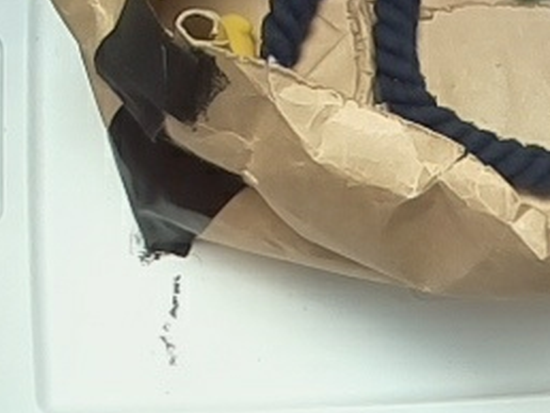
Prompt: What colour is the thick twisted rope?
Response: Dark navy blue

Prompt: How far is the spot at pixel <493, 365> from me, looking through this camera? Use millimetres.
Response: 268 millimetres.

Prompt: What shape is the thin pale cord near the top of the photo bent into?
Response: A loop

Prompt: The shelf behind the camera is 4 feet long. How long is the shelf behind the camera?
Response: 4 feet

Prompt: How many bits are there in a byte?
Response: Eight

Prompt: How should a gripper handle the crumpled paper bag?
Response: Grip it gently and lift slowly so the paper doesn't tear.

